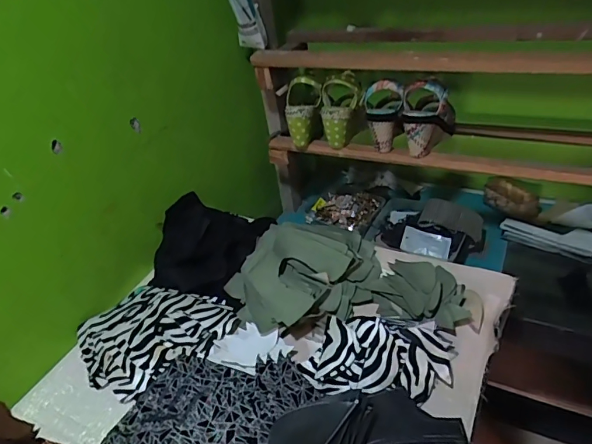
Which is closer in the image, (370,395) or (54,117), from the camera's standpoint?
(370,395)

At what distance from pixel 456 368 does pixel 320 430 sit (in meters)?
0.229

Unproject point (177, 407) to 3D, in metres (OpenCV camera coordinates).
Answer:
(-0.163, 0.255, 0.613)

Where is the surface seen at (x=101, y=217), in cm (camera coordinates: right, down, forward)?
(-33.0, -0.7, 75.8)

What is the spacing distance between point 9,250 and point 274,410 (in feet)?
1.411

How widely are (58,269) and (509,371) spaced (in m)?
1.027

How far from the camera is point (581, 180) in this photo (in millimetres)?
777

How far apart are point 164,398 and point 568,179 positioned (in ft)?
2.489

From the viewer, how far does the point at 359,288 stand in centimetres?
75.7

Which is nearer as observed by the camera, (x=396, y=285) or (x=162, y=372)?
(x=162, y=372)

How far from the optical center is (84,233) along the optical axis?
730mm

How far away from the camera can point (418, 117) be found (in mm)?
833

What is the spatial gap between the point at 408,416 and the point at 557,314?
19.25 inches

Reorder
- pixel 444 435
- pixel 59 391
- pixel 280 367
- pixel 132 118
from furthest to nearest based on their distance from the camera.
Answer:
pixel 132 118
pixel 59 391
pixel 280 367
pixel 444 435

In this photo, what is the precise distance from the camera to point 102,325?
0.723 meters

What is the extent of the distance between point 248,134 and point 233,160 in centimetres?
8.1

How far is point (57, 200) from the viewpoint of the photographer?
0.678m

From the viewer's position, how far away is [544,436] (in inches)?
49.68

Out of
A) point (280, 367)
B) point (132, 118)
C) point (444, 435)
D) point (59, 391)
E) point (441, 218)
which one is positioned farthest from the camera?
point (441, 218)

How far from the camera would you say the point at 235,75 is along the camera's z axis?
3.296ft

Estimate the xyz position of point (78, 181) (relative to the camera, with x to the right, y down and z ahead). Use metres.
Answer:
(-0.344, -0.064, 0.705)

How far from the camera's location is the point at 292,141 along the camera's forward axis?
39.35 inches
